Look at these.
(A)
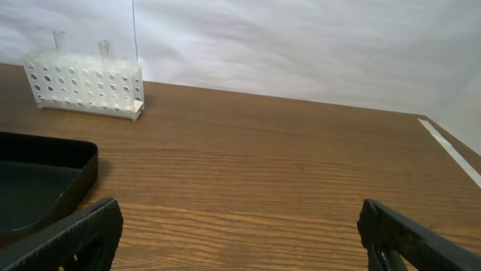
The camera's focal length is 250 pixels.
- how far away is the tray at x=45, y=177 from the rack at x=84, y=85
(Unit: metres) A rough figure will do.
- Roughly 0.18 m
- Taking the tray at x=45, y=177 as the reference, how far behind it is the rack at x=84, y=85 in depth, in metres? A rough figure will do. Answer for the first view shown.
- Roughly 0.11 m
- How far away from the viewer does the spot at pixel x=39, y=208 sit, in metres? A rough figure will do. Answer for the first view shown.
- Roughly 0.27 m
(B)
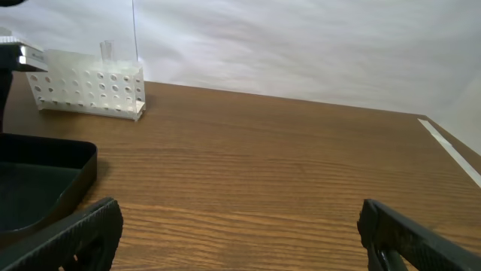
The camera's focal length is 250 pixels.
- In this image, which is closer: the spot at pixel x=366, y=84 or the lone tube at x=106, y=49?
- The lone tube at x=106, y=49
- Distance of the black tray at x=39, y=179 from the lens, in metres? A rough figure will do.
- Roughly 0.31 m
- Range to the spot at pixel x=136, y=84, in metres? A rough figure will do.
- Roughly 0.44 m
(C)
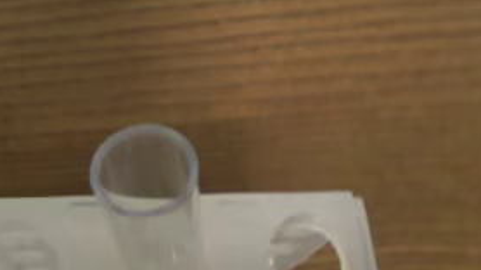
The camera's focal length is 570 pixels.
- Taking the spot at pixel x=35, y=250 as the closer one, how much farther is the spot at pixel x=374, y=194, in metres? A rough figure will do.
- Roughly 0.13 m
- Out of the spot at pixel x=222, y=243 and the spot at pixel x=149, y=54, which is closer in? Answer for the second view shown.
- The spot at pixel x=222, y=243
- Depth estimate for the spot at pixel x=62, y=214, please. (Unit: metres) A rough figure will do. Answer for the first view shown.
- Roughly 0.25 m
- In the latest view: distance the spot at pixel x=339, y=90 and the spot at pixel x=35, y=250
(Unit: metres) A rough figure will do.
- Roughly 0.18 m
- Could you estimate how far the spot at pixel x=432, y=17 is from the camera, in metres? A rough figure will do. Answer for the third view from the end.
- Roughly 0.53 m
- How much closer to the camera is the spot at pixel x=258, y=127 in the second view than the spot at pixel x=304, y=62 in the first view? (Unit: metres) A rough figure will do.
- 0.09 m
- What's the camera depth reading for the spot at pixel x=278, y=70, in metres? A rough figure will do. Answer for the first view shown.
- Roughly 0.60 m
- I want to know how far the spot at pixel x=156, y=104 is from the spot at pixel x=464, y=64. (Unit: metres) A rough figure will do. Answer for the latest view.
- Roughly 0.15 m
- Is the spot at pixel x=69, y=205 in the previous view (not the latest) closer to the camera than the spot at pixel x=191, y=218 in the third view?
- No
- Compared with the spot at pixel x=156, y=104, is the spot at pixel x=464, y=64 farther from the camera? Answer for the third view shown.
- Yes
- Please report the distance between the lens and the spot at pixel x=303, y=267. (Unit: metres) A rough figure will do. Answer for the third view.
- Roughly 0.22 m
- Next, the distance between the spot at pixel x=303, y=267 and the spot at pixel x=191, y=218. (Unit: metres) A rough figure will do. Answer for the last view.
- Roughly 0.11 m
